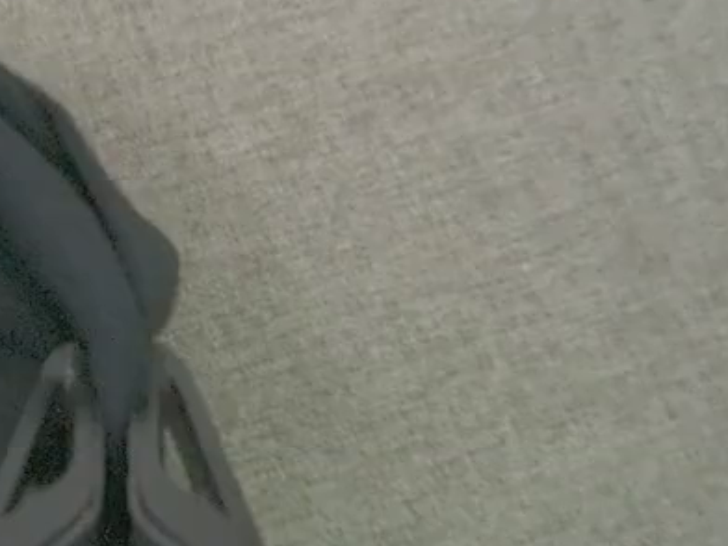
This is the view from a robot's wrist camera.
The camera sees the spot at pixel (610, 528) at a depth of 13 centimetres.
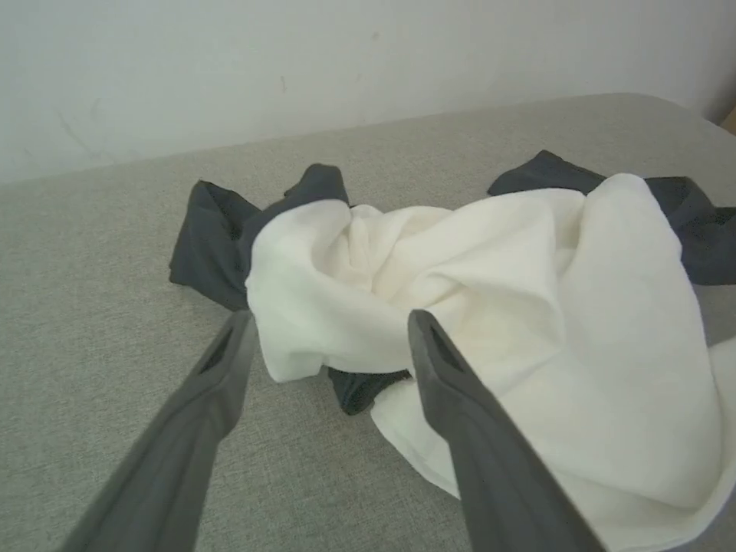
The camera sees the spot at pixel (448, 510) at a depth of 18 centimetres.
